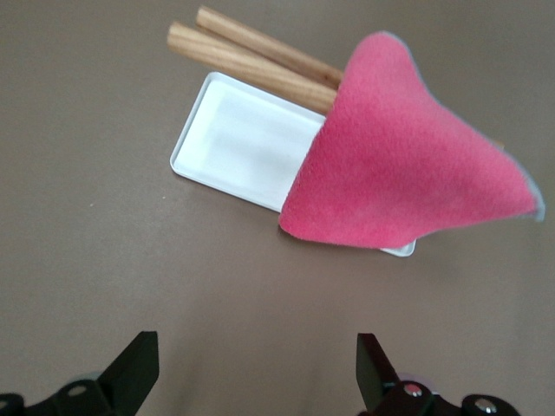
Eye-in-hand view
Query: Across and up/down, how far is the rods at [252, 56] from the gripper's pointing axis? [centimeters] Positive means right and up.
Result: [-0.5, 14.4]
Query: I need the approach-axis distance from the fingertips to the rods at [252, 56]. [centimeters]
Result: 3.0
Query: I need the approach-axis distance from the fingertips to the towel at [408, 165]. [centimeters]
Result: 1.6
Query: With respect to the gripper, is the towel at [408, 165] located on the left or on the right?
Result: right
